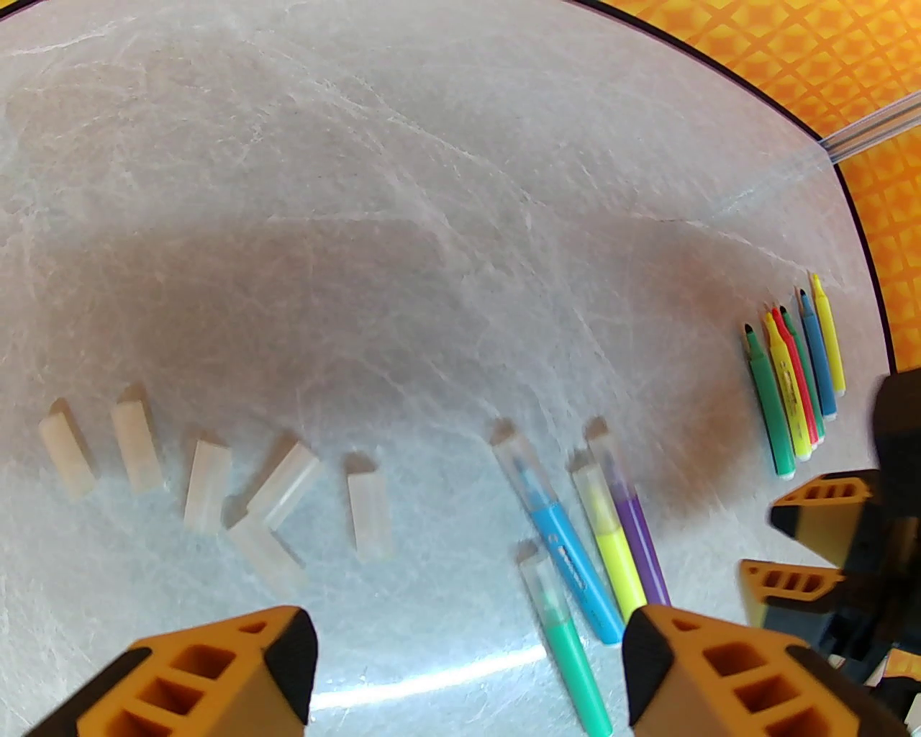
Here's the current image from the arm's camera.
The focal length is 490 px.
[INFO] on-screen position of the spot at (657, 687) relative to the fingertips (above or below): below
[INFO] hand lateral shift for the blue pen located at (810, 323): 13.1 inches to the right
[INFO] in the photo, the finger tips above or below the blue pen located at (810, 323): below
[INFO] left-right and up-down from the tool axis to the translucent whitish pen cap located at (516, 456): 1.4 inches to the right / 1.7 inches down
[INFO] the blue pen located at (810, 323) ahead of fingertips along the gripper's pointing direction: 10.0 inches
